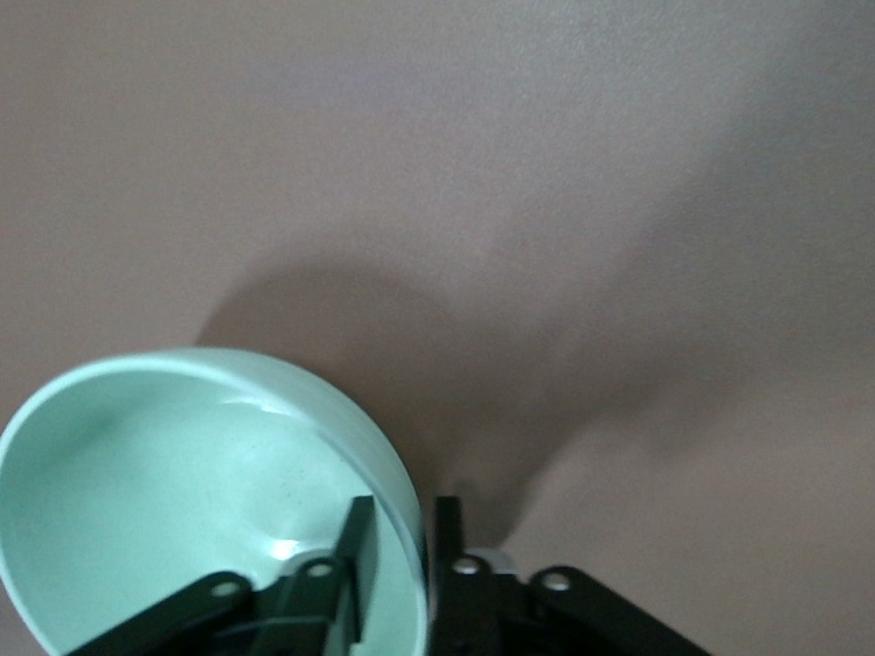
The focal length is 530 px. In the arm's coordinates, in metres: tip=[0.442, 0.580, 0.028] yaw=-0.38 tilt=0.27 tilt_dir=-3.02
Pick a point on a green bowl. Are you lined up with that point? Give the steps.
Green bowl: pixel (159, 470)
Going straight down, the gripper lands at: (423, 487)
Offset right in the picture: about -0.084 m
Offset up in the picture: about 0.009 m
Picture right, in the arm's axes = (cos(yaw), sin(yaw)) = (cos(-0.38), sin(-0.38)) = (0.929, -0.371)
Picture up, in the arm's axes = (-sin(yaw), cos(yaw)) = (0.371, 0.929)
Move = offset right * picture right + offset up * picture up = -0.084 * (0.929, -0.371) + 0.009 * (0.371, 0.929) = (-0.075, 0.040) m
New position = tip + move = (0.442, 0.580) + (-0.075, 0.040) = (0.367, 0.620) m
Distance to move = sqrt((-0.075)^2 + 0.040^2) = 0.085 m
Lined up (within 0.02 m)? 0.085 >= 0.02, so no
